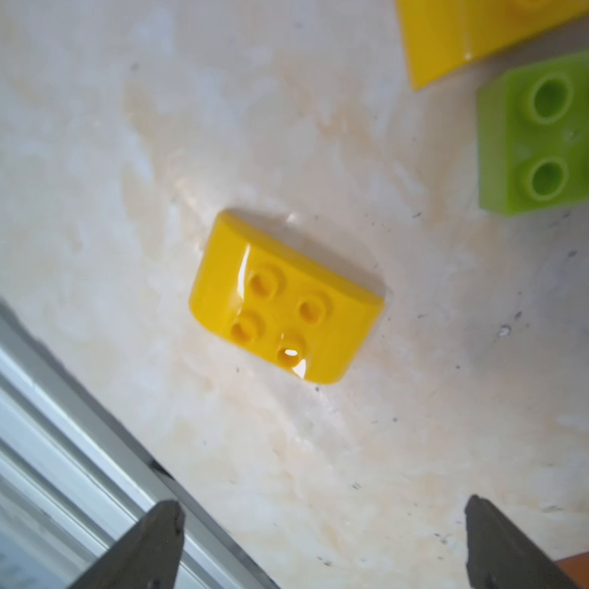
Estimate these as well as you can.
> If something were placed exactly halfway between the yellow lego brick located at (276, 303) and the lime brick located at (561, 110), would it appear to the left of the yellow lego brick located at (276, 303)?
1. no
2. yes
1
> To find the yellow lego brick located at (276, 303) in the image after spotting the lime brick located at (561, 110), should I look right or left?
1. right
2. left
2
